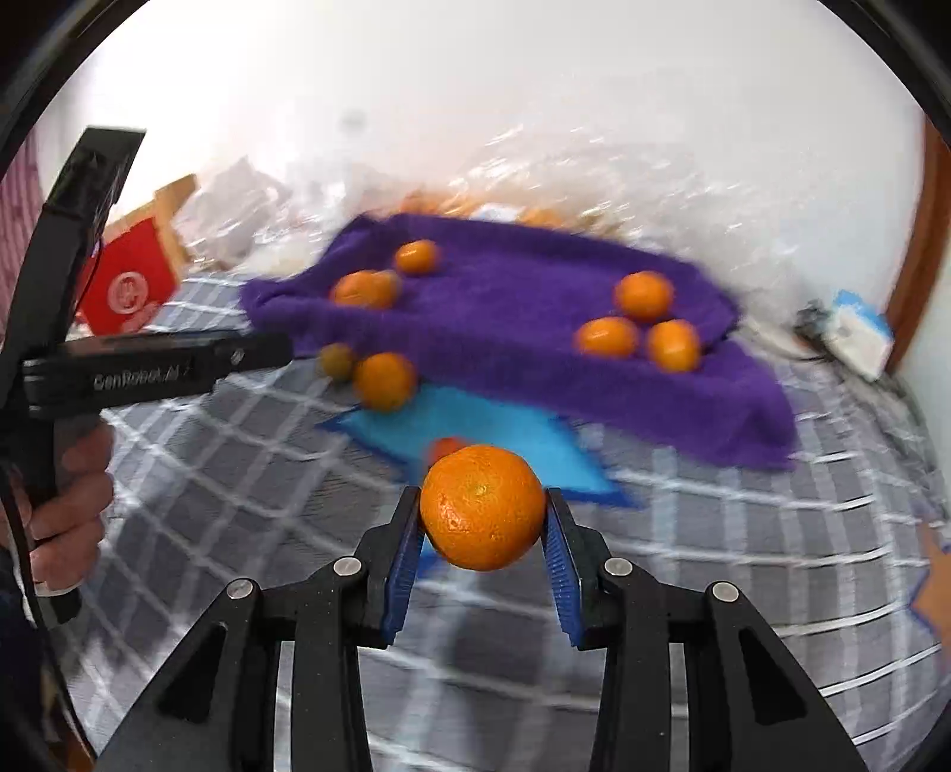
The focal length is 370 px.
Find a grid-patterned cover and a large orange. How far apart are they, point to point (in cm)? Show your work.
Grid-patterned cover: at (229, 483), depth: about 15.9 cm
Large orange: at (483, 499), depth: about 9.9 cm
Offset in the image plane: about 13.6 cm
Depth offset = 15.9 - 9.9 = 6.0 cm
Total distance = sqrt(offset in the image plane^2 + depth offset^2) = sqrt(13.6^2 + 6.0^2) = 14.9 cm
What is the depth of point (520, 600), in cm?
12.9
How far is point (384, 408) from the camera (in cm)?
19.5
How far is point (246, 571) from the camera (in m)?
0.124
